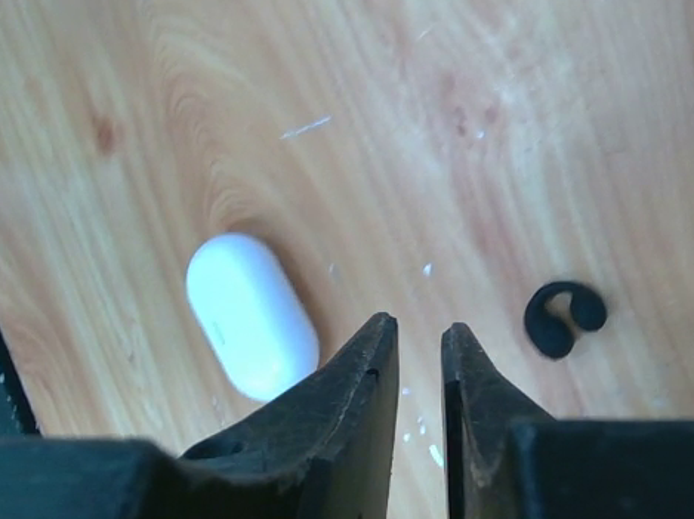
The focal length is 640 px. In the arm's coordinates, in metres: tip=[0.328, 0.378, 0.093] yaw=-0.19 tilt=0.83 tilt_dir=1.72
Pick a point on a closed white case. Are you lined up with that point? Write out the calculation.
Closed white case: pixel (252, 312)
Spot straight below the gripper: (501, 282)
Offset right in the picture ≈ -0.088 m
Offset up in the picture ≈ -0.013 m
Picture right, in the arm's axes = (cos(yaw), sin(yaw)) = (cos(-0.19), sin(-0.19)) = (0.982, -0.189)
Picture up, in the arm's axes = (-sin(yaw), cos(yaw)) = (0.189, 0.982)
Move = offset right * picture right + offset up * picture up = -0.088 * (0.982, -0.189) + (-0.013) * (0.189, 0.982) = (-0.089, 0.004) m
New position = tip + move = (0.328, 0.378) + (-0.089, 0.004) = (0.239, 0.382) m
Length of the move = sqrt((-0.089)^2 + 0.004^2) = 0.089 m
Lined up (within 0.02 m)? 0.089 >= 0.02, so no
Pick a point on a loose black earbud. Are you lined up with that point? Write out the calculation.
Loose black earbud: pixel (564, 317)
Spot straight below the gripper: (501, 282)
Offset right in the picture ≈ 0.022 m
Offset up in the picture ≈ -0.010 m
Picture right, in the arm's axes = (cos(yaw), sin(yaw)) = (cos(-0.19), sin(-0.19)) = (0.982, -0.189)
Picture up, in the arm's axes = (-sin(yaw), cos(yaw)) = (0.189, 0.982)
Move = offset right * picture right + offset up * picture up = 0.022 * (0.982, -0.189) + (-0.010) * (0.189, 0.982) = (0.020, -0.014) m
New position = tip + move = (0.328, 0.378) + (0.020, -0.014) = (0.348, 0.364) m
Length of the move = sqrt(0.020^2 + (-0.014)^2) = 0.024 m
Lined up (within 0.02 m)? 0.024 >= 0.02, so no
